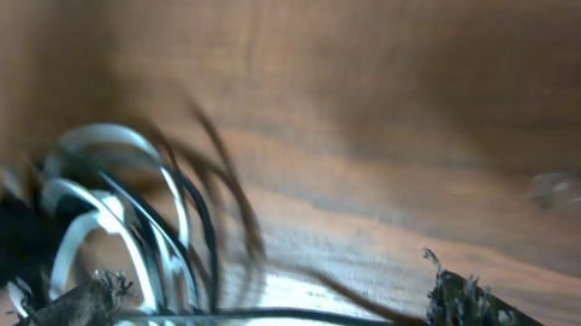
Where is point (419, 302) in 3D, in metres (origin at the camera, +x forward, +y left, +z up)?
(0.168, -0.054, -0.059)

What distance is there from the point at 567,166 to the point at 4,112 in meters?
0.318

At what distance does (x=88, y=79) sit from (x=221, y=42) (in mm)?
92

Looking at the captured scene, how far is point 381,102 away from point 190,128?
9.8cm

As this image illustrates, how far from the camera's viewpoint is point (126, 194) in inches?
7.98

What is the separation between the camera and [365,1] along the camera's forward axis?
180 millimetres

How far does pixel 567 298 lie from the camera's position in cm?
15.2

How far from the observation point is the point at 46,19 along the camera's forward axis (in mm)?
242

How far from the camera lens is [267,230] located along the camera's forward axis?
19.0 centimetres

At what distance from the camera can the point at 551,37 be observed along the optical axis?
158 mm

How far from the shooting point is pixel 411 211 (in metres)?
0.171

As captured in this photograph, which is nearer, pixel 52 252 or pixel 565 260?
pixel 565 260

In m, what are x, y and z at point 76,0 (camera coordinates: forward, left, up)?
(0.235, 0.133, 0.101)

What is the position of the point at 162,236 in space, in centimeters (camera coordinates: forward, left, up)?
(20.2, 6.8, -3.9)

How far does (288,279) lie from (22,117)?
0.207 m

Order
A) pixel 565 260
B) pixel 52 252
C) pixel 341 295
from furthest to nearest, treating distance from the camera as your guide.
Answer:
pixel 52 252 → pixel 341 295 → pixel 565 260

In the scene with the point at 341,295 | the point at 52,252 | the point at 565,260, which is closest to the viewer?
the point at 565,260

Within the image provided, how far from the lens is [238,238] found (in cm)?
19.5

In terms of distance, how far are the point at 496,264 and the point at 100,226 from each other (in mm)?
203

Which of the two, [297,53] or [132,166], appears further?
[132,166]

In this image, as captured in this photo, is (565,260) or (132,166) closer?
(565,260)

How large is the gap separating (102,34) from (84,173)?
0.277 ft

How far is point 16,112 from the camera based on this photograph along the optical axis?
0.816ft
